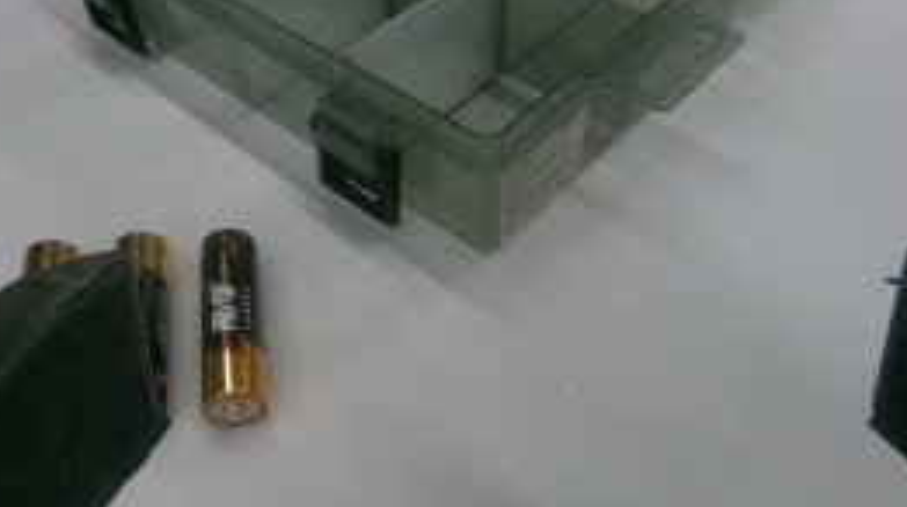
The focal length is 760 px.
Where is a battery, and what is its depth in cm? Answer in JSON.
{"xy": [234, 383], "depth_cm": 16.1}
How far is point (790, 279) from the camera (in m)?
0.192
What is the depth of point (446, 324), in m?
0.185
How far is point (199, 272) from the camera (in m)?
0.195
